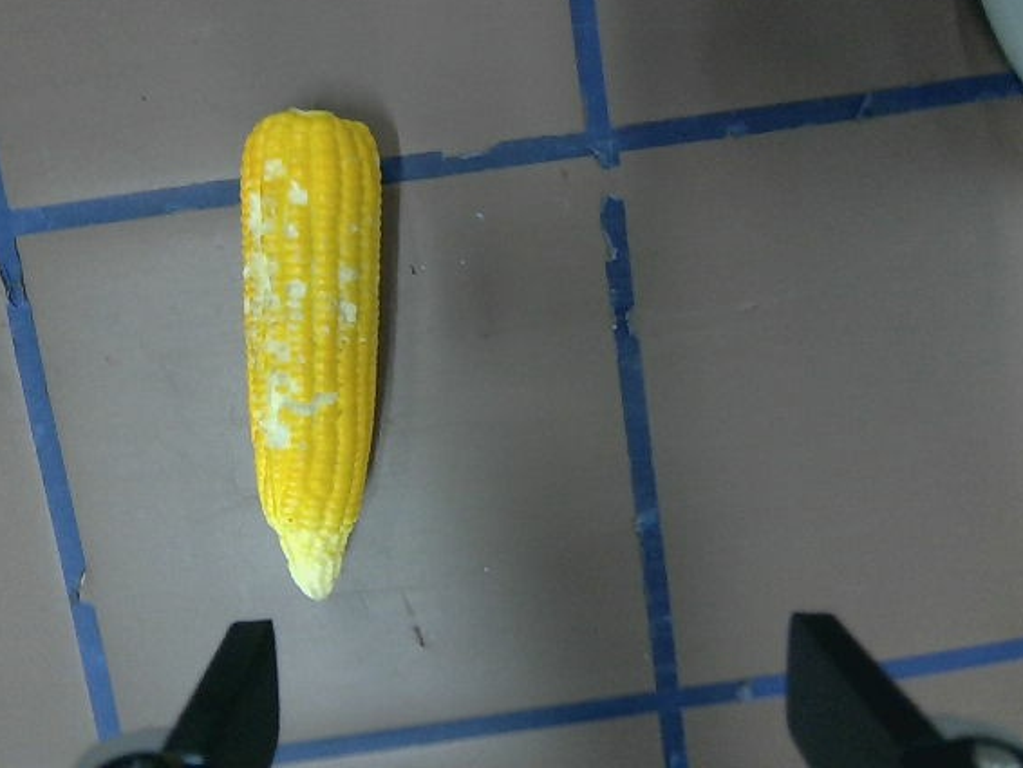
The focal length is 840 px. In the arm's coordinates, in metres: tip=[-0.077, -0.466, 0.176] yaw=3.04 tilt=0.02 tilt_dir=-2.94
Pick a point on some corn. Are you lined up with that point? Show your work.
Corn: at (308, 161)
Spot straight below the gripper: (483, 430)
Offset right in the picture ≈ -0.058 m
Offset up in the picture ≈ 0.105 m
Picture right, in the arm's axes = (cos(yaw), sin(yaw)) = (cos(3.04), sin(3.04)) = (-0.995, 0.101)
Picture up, in the arm's axes = (-sin(yaw), cos(yaw)) = (-0.101, -0.995)
Move = offset right × picture right + offset up × picture up = -0.058 × (-0.995, 0.101) + 0.105 × (-0.101, -0.995) = (0.047, -0.110) m
New position = tip + move = (-0.077, -0.466) + (0.047, -0.110) = (-0.030, -0.576) m
Length of the move = √(0.047² + (-0.110)²) = 0.120 m
Lined up (within 0.02 m)? 0.120 ≥ 0.02, so no
